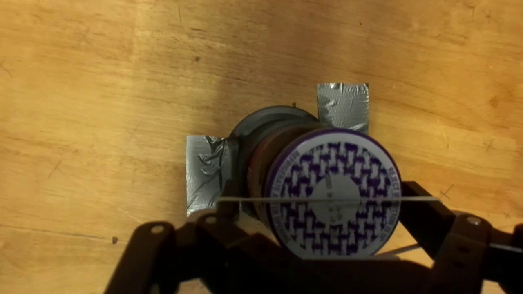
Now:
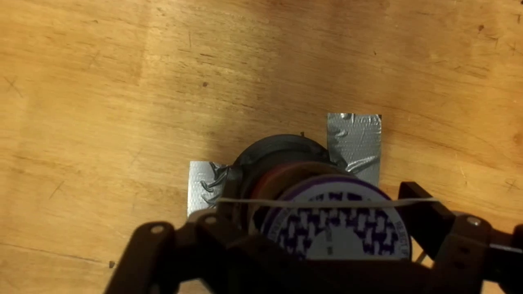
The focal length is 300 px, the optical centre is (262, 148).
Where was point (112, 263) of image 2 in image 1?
[115, 238]
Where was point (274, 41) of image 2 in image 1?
[263, 14]
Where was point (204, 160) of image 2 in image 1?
[200, 134]
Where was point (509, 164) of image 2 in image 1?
[486, 126]
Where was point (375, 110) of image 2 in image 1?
[362, 79]
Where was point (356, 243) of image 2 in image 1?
[353, 189]
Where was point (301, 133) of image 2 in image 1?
[293, 104]
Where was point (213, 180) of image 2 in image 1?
[210, 154]
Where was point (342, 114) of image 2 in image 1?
[331, 84]
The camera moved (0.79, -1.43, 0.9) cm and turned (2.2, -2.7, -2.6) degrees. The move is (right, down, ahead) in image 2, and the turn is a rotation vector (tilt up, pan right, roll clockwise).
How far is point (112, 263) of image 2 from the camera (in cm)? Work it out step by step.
Match in image 1: (115, 238)
Lens distortion: small
Corrected for the turn = (115, 238) rotated by (-2.2, 2.7, 2.6) degrees = (126, 242)
Disparity in y = 242 - 263 = -21 px
Pixels from centre = 242 - 148 = 94 px
Depth = (focal length × move down - pixels from centre × move ahead) / disparity = (300 × (-1.43) - 94 × 0.9) / (-21) = (-429 - 84.6) / (-21) = -513.6 / (-21) = 24.5 cm
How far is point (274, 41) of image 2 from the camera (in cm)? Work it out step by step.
Match in image 1: (263, 14)
Lens distortion: small
Corrected for the turn = (263, 14) rotated by (-2.2, 2.7, 2.6) degrees = (283, 28)
Disparity in y = 28 - 41 = -13 px
Pixels from centre = 28 - 148 = -120 px
Depth = (focal length × move down - pixels from centre × move ahead) / disparity = (300 × (-1.43) - (-120) × 0.9) / (-13) = (-429 - (-108)) / (-13) = -321 / (-13) = 24.7 cm
